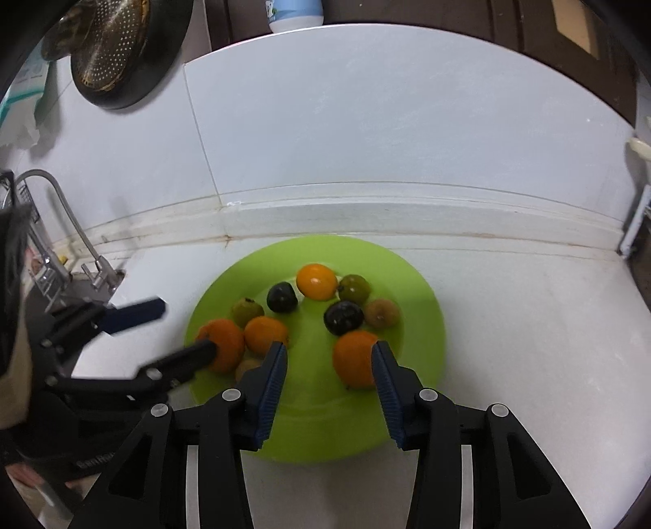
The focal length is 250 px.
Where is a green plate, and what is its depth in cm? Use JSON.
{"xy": [322, 421], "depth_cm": 14.9}
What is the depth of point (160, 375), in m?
0.092
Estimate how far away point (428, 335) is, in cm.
17.8
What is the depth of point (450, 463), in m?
0.046
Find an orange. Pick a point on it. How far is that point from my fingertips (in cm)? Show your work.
Where the fingertips would meet: pixel (331, 349), depth ≈ 12.9 cm
Orange: pixel (317, 281), depth ≈ 21.3 cm
Ahead = object depth − fingertip depth = 21.3 − 12.9 = 8.4 cm
Right of the fingertips ≈ -1.1 cm
Down from the fingertips ≈ -3.5 cm
Distance = √(ahead² + right² + down²) = √(8.4² + (-1.1)² + (-3.5)²) = 9.2 cm
